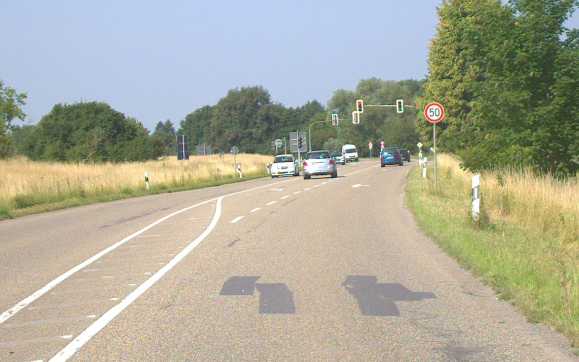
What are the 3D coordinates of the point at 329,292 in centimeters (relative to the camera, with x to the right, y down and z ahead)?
(43, 119, 1772)

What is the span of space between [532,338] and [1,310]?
5.11 meters

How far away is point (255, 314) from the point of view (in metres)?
15.4

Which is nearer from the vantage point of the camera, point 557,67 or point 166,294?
point 166,294

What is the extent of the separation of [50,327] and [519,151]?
1086 inches

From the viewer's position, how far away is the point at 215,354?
12379 mm

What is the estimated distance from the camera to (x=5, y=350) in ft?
41.5

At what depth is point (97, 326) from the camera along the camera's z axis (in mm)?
14318

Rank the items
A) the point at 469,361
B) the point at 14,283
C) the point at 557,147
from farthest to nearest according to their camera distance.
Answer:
the point at 557,147 → the point at 14,283 → the point at 469,361

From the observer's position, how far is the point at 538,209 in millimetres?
34183

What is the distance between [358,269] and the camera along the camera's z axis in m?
20.9

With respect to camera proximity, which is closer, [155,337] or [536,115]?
[155,337]

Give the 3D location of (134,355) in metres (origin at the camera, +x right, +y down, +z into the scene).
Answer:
(-1.16, 1.29, 12.31)

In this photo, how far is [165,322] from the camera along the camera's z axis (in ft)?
48.4

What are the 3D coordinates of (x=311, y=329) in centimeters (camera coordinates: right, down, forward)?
(19, 127, 1418)

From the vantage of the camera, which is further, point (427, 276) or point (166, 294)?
point (427, 276)

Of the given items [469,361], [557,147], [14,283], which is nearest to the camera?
[469,361]

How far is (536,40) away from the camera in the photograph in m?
48.2

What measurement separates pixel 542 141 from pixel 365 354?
36.3 metres

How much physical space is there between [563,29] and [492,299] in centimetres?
3210

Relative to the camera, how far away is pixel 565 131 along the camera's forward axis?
1874 inches

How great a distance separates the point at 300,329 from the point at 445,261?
886 centimetres

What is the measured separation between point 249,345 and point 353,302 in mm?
3877
